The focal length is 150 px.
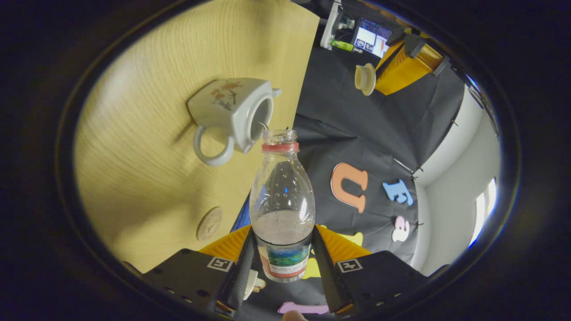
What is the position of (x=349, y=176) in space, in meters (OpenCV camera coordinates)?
(0.362, 0.011, 0.747)

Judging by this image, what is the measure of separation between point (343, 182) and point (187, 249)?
0.778 meters

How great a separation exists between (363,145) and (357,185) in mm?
301

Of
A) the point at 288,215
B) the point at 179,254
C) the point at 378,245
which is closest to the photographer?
the point at 179,254

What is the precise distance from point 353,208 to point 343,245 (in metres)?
0.705

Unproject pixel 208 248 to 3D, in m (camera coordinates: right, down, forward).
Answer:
(-0.057, 0.063, 0.087)

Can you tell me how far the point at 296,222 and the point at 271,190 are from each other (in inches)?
1.33

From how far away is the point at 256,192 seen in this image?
0.356 feet

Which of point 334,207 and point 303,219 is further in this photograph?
point 334,207

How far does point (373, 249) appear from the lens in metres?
0.598

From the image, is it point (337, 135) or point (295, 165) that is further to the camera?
point (337, 135)

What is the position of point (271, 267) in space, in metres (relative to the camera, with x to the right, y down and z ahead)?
(-0.012, 0.105, 0.118)

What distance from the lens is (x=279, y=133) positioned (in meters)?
0.100

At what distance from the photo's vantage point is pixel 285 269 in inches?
4.52

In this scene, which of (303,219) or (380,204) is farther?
(380,204)

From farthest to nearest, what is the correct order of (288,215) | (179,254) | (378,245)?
(378,245) > (288,215) > (179,254)

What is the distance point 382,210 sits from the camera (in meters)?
0.686

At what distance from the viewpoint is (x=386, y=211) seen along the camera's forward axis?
0.683 m

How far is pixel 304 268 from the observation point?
0.127m

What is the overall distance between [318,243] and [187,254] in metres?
0.103

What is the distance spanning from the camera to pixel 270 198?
0.104 meters

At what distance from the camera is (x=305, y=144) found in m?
0.826

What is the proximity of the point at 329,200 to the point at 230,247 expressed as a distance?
2.271 feet
